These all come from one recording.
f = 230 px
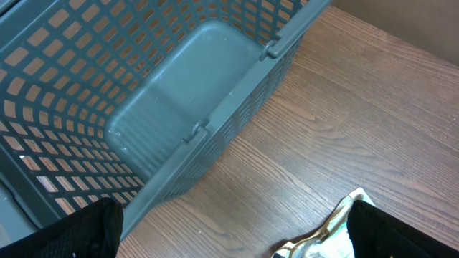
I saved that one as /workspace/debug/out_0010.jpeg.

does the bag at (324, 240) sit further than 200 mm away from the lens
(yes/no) Yes.
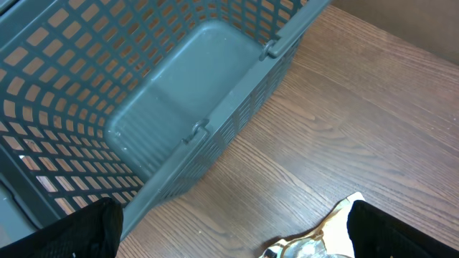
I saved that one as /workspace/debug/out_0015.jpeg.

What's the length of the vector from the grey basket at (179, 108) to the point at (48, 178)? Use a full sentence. The real-world distance between the grey basket at (179, 108) and the point at (48, 178) is approximately 275 mm.
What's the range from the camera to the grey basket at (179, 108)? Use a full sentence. In camera coordinates, the grey basket at (179, 108) has a depth of 493 mm.
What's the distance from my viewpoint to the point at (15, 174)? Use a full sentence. The distance between the lens and the point at (15, 174) is 220 mm.
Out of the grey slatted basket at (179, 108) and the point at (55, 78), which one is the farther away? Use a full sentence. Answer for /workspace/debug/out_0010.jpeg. When the grey slatted basket at (179, 108) and the point at (55, 78) are compared by camera distance, the farther is the grey slatted basket at (179, 108).
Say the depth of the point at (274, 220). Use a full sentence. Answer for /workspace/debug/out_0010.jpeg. Measured from the camera, the point at (274, 220) is 431 mm away.
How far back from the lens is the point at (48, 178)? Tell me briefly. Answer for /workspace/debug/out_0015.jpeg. The depth of the point at (48, 178) is 255 mm.
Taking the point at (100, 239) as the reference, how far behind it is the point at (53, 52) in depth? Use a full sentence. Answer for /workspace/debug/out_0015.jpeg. The point at (53, 52) is farther from the camera than the point at (100, 239) by 243 mm.
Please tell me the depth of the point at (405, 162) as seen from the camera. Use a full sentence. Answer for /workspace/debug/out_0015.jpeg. The point at (405, 162) has a depth from the camera of 431 mm.
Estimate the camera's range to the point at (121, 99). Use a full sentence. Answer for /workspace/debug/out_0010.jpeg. The z-distance from the camera to the point at (121, 99) is 480 mm.
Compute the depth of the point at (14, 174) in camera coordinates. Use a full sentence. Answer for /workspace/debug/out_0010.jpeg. Along the camera's viewing axis, the point at (14, 174) is 215 mm out.
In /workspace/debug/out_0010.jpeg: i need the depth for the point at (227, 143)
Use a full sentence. The point at (227, 143) appears at a camera distance of 399 mm.
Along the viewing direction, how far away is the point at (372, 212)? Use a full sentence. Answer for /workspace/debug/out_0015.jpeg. The point at (372, 212) appears at a camera distance of 80 mm.
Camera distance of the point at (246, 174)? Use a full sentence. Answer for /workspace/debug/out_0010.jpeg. From where the picture was taken, the point at (246, 174) is about 460 mm away.
